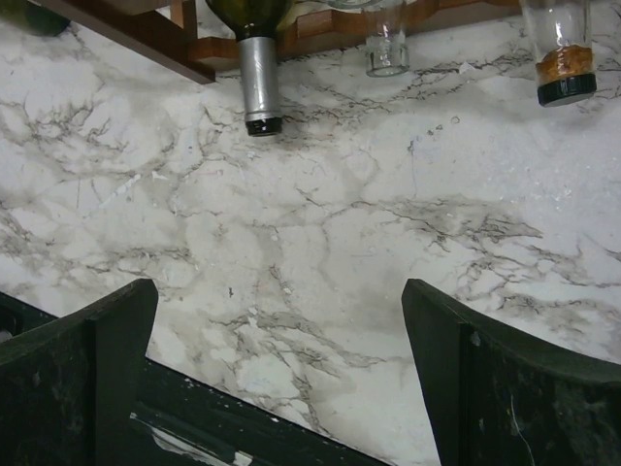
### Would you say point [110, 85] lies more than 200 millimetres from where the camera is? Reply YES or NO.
YES

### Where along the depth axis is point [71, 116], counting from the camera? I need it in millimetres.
around 418 millimetres

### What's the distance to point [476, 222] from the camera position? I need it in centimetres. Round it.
around 31 centimetres

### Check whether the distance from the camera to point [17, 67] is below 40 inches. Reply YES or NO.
YES

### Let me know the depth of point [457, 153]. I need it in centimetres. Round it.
around 31 centimetres

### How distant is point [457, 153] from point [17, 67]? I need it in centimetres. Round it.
around 46 centimetres

